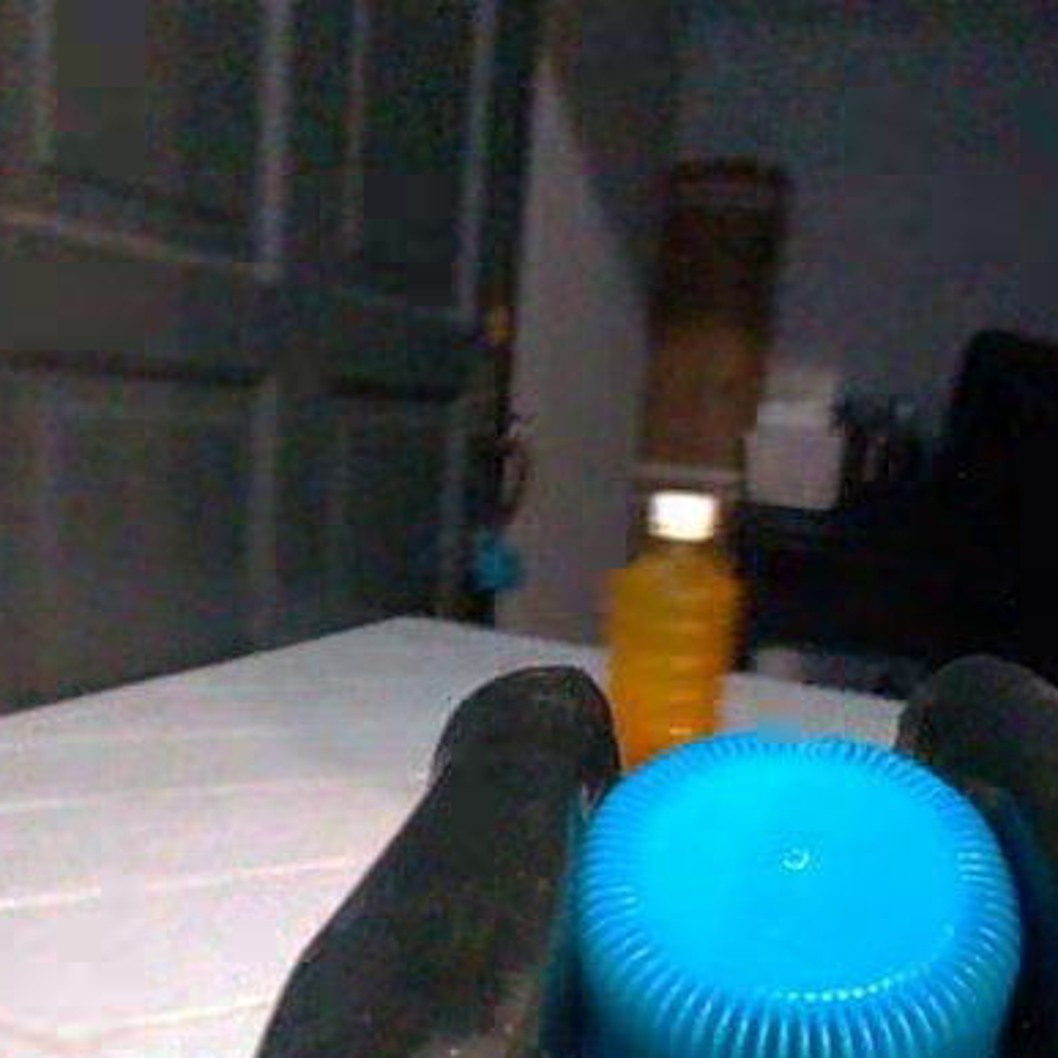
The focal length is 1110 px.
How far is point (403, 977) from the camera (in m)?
0.059
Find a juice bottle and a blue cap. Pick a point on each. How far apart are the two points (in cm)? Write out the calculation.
Juice bottle: pixel (679, 594), depth: about 53.8 cm
Blue cap: pixel (799, 930), depth: about 6.8 cm
Difference across the image: about 4.1 cm
Depth difference = 53.8 - 6.8 = 47.0 cm
Total distance = sqrt(difference across the image^2 + depth difference^2) = sqrt(4.1^2 + 47.0^2) = 47.2 cm
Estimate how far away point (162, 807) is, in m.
0.611
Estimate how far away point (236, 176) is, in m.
0.852
